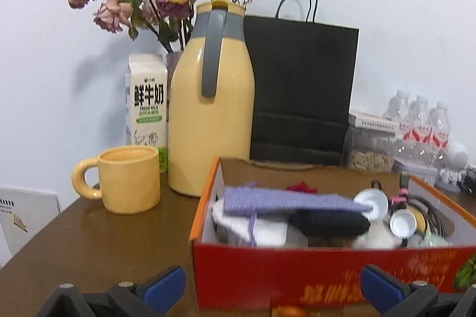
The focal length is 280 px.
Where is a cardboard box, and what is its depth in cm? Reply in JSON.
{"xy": [233, 278], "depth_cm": 20.0}
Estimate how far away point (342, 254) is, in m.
0.200
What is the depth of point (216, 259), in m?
0.191
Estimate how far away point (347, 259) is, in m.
0.203
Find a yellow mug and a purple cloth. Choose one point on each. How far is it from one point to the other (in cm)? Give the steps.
Yellow mug: pixel (128, 170), depth ≈ 32.8 cm
Purple cloth: pixel (241, 200), depth ≈ 25.4 cm
Gap across the image ≈ 16.6 cm
Depth gap = 32.8 − 25.4 = 7.4 cm
Total distance = √(gap across the image² + depth gap²) = √(16.6² + 7.4²) = 18.2 cm
